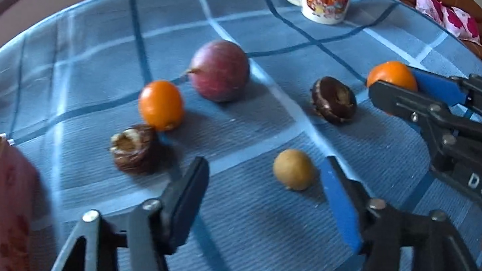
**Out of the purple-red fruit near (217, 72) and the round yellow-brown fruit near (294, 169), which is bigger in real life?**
The purple-red fruit

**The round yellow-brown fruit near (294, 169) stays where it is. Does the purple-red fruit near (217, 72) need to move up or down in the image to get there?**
Down

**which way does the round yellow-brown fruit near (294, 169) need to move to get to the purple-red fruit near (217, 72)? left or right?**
Left

